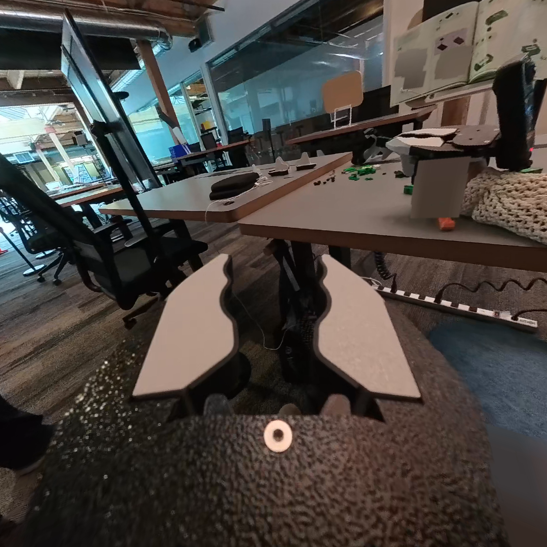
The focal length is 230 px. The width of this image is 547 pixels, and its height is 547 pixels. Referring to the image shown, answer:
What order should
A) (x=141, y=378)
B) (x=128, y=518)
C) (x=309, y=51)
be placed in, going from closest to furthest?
(x=128, y=518) < (x=141, y=378) < (x=309, y=51)

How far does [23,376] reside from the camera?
1312 mm

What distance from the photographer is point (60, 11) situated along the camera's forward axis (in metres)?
3.144

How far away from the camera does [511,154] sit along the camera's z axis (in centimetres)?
30.2

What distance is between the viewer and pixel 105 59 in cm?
399.0

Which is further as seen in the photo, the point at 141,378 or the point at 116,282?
the point at 116,282

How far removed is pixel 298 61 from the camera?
4.079 m

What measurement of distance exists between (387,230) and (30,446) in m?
1.303

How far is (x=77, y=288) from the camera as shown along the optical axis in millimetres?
2246

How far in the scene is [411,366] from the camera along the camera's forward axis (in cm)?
6.8

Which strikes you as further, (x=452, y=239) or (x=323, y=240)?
(x=323, y=240)

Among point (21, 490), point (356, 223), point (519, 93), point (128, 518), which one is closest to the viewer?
point (128, 518)

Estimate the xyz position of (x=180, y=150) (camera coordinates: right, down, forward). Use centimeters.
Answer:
(-152.5, -203.9, 387.0)

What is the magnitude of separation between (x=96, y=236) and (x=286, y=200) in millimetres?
699

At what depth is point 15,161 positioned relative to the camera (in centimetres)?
481.7

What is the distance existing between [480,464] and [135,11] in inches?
238.80

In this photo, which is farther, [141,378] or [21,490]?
[21,490]

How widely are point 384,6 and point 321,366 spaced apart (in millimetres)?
4769

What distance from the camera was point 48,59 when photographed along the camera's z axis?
357.0cm

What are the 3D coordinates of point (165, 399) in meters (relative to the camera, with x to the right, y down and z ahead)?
(-0.027, 0.032, 0.060)

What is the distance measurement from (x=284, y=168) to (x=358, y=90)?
1.656 m

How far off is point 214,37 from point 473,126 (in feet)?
20.635

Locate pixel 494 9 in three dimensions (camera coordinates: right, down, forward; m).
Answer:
(0.528, -0.631, 0.552)
